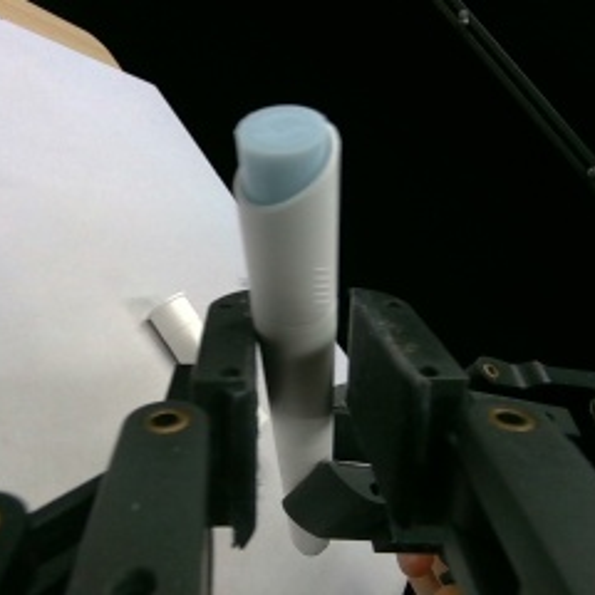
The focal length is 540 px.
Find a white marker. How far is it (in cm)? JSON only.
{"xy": [288, 142], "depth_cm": 6.9}
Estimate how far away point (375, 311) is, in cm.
9.4
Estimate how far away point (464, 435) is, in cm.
6.9
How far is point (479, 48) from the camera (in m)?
0.980
